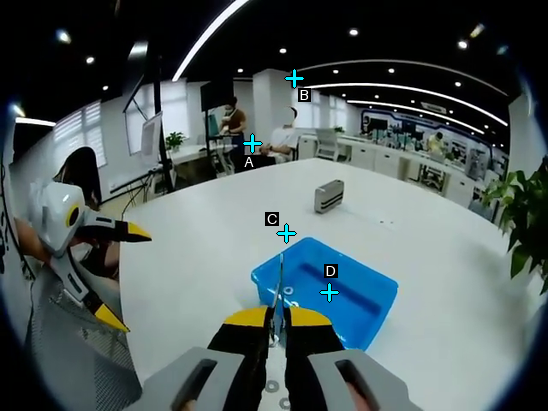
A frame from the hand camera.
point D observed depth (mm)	253
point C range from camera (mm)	401
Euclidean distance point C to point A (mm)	4151
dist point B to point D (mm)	4985
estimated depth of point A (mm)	4086
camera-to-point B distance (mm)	3614
